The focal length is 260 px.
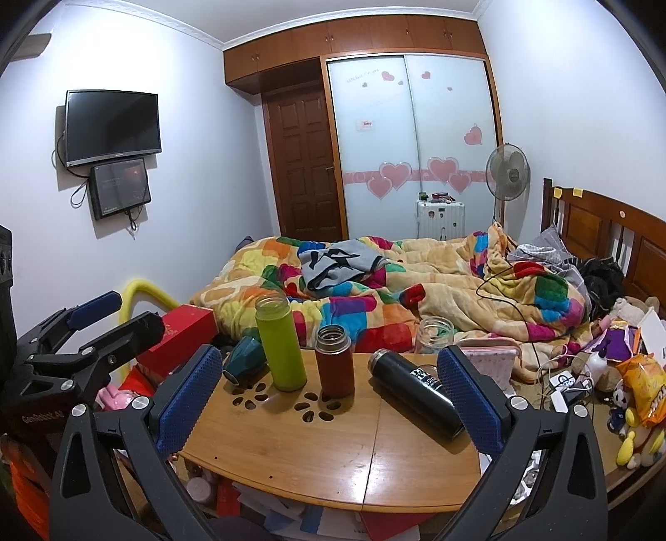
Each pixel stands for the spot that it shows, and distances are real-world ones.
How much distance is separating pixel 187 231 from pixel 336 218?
5.712ft

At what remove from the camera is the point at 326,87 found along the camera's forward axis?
181.3 centimetres

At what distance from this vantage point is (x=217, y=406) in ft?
1.358

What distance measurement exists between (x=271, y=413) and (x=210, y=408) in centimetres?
12.6

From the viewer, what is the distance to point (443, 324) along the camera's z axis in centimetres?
40.6

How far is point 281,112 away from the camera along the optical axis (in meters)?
2.554

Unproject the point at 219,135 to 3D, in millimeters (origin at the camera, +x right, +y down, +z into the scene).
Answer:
(-1005, -1321, 2002)

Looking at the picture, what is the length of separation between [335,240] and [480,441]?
3.037m

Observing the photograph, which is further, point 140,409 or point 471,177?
point 471,177

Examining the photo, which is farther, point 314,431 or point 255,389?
point 255,389

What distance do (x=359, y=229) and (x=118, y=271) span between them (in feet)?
6.599

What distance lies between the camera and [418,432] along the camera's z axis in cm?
32.9

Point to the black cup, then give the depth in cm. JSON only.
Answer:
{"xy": [416, 393], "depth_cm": 34.8}

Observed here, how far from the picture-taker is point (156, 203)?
4.516 feet

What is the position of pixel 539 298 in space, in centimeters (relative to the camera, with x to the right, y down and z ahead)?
(68.0, 7.1, 61.6)

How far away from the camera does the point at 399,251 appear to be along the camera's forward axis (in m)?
1.292

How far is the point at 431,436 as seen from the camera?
1.031 feet
